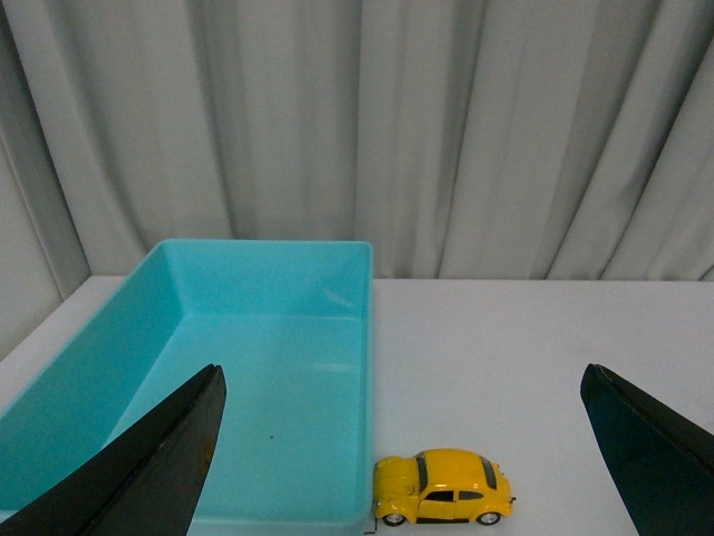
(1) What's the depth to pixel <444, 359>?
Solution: 49.7 cm.
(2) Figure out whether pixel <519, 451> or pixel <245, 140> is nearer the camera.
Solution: Pixel <519, 451>.
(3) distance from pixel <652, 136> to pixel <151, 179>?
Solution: 60.3 cm.
